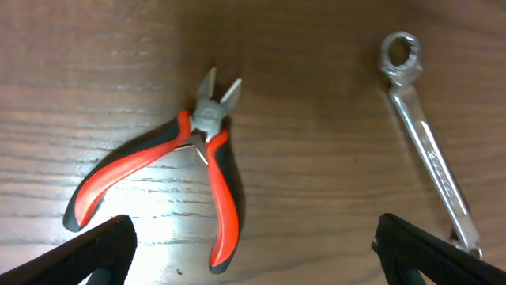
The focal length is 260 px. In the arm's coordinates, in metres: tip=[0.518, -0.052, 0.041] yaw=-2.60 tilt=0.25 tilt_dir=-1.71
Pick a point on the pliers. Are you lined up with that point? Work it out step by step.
Pliers: at (201, 123)
Spot straight below the gripper: (236, 183)
Offset right in the picture ≈ -0.017 m
Offset up in the picture ≈ 0.035 m
Picture right, in the arm's axes = (cos(yaw), sin(yaw)) = (cos(-2.60), sin(-2.60)) = (-0.857, -0.516)
Picture up, in the arm's axes = (-sin(yaw), cos(yaw)) = (0.516, -0.857)
Move = offset right × picture right + offset up × picture up = -0.017 × (-0.857, -0.516) + 0.035 × (0.516, -0.857) = (0.033, -0.021) m
Target = tip + move = (0.518, -0.052) + (0.033, -0.021) = (0.551, -0.073) m
Length of the move = √(0.033² + (-0.021)²) = 0.039 m
Lined up (within 0.02 m)? 0.039 ≥ 0.02, so no
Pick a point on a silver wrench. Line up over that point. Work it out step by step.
Silver wrench: at (403, 74)
Spot straight below the gripper: (236, 183)
Offset right in the picture ≈ 0.089 m
Offset up in the picture ≈ 0.059 m
Picture right, in the arm's axes = (cos(yaw), sin(yaw)) = (cos(-2.60), sin(-2.60)) = (-0.857, -0.516)
Picture up, in the arm's axes = (-sin(yaw), cos(yaw)) = (0.516, -0.857)
Move = offset right × picture right + offset up × picture up = 0.089 × (-0.857, -0.516) + 0.059 × (0.516, -0.857) = (-0.046, -0.096) m
Target = tip + move = (0.518, -0.052) + (-0.046, -0.096) = (0.472, -0.148) m
Length of the move = √((-0.046)² + (-0.096)²) = 0.106 m
Lined up already (within 0.02 m)? 0.106 ≥ 0.02, so no
